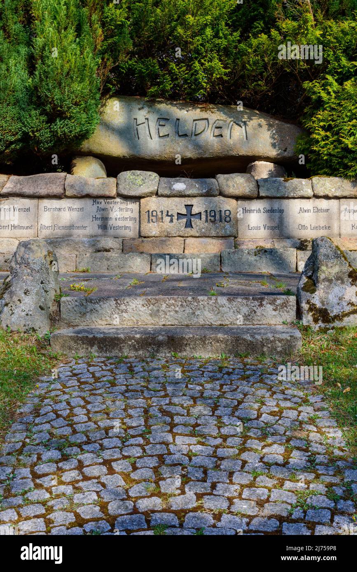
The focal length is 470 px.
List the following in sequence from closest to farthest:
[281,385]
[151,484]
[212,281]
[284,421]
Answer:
[151,484], [284,421], [281,385], [212,281]

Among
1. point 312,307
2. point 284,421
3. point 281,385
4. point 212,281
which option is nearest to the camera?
point 284,421

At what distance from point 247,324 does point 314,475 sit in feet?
7.64

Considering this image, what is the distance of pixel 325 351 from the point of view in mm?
4273

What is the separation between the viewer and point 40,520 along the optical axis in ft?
7.14

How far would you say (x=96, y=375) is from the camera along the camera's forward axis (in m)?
3.94

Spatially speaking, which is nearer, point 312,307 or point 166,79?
point 312,307

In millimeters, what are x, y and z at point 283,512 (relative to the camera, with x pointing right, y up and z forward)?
(498, -1082, 2240)

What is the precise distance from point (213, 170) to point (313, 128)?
2.39 m

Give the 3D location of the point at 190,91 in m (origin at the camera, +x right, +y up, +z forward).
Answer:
(0.24, 3.90, 9.43)

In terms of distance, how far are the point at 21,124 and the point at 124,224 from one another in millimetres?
2529

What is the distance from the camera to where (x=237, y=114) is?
9453 mm

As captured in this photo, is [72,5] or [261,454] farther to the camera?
[72,5]

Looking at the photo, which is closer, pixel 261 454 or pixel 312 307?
pixel 261 454

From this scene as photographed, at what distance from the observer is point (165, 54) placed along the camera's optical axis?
9570 millimetres

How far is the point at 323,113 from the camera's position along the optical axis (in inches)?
335

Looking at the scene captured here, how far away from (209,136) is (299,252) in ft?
10.6

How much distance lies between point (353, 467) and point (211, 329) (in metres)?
2.11

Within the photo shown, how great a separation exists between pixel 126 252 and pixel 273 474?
579 cm

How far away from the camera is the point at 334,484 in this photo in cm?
246

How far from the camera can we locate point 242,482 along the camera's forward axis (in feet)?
8.14

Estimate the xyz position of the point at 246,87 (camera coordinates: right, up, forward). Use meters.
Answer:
(1.41, 4.14, 9.80)

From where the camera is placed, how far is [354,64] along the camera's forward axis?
854cm
